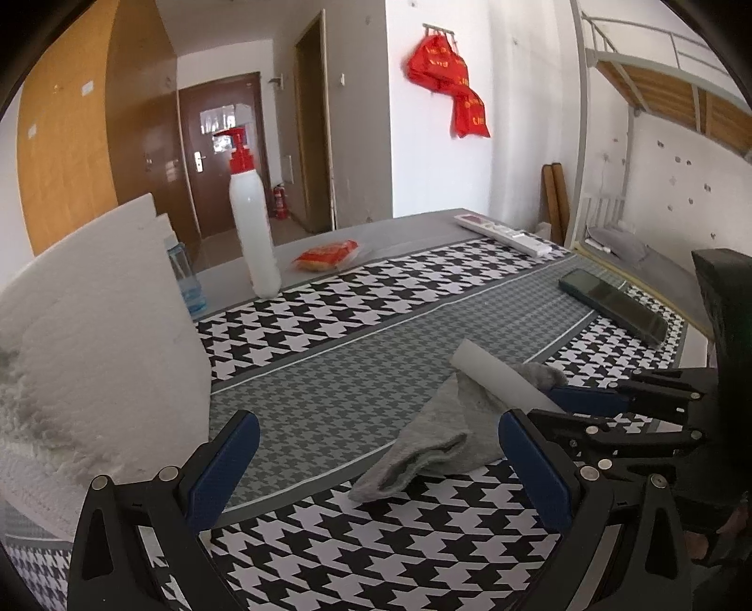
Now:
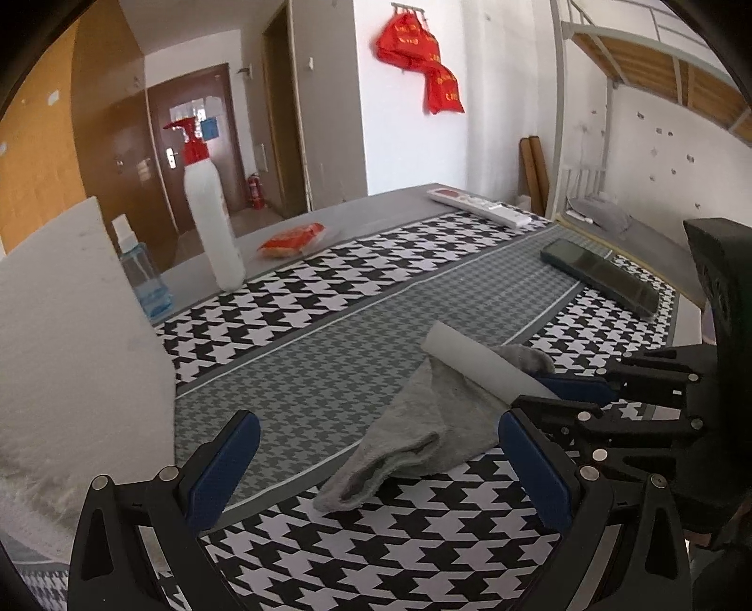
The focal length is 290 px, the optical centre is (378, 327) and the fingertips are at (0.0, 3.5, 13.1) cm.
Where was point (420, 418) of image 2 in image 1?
[447, 424]
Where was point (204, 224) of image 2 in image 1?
[246, 232]
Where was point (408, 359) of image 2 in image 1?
[436, 373]
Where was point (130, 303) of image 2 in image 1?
[177, 299]
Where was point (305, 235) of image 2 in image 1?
[340, 251]
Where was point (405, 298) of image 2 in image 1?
[434, 318]
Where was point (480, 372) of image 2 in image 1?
[500, 387]
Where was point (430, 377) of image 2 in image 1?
[457, 389]
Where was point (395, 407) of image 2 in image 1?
[425, 413]
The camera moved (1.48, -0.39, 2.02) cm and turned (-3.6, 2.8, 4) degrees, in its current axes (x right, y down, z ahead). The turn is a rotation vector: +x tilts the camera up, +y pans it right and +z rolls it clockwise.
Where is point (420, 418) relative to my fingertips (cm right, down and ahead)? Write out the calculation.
Match in image 1: (447, 424)
Lens distortion: too large to triangulate
Depth ≈ 14.8 cm
Right of the camera ≈ 2.2 cm
Down from the camera ≈ 4.9 cm
Offset = (right, down, depth) - fingertips = (2.2, 4.9, 14.8) - (0.0, 3.5, 13.1) = (2.2, 1.4, 1.7) cm
Would the fingertips close on that exact spot? maybe
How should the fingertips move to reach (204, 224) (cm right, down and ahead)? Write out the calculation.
Match in image 1: (246, 232)
Lens distortion: too large to triangulate
Depth ≈ 23.5 cm
Right of the camera ≈ -17.1 cm
Down from the camera ≈ -10.1 cm
Offset = (right, down, depth) - fingertips = (-17.1, -10.1, 23.5) - (0.0, 3.5, 13.1) = (-17.1, -13.6, 10.4) cm
Would the fingertips close on that exact spot? no
